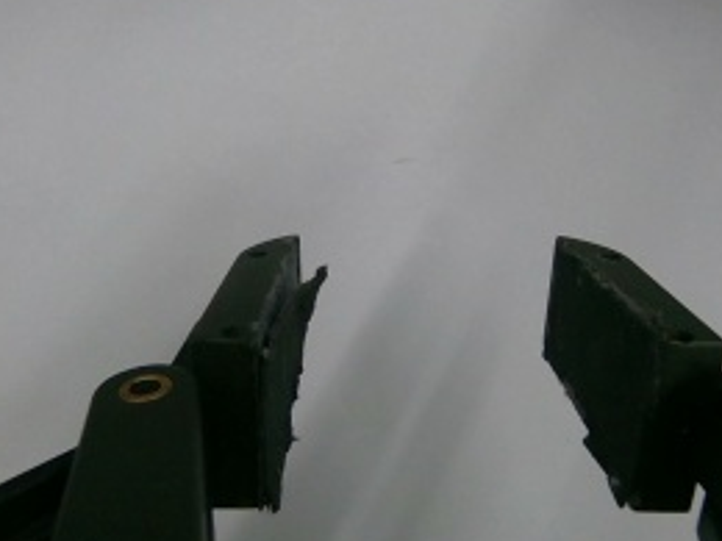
Operator: Give the depth of point (362, 284) relative to the camera.
Robot: roughly 18.8 cm
Operator: depth from camera for point (34, 525)
Robot: roughly 6.5 cm
Operator: ok so point (665, 331) and point (506, 253), which one is further away from the camera in this shot
Robot: point (506, 253)
Operator: Depth-wise, which is further back, point (515, 367) or point (281, 403)?
Robot: point (515, 367)
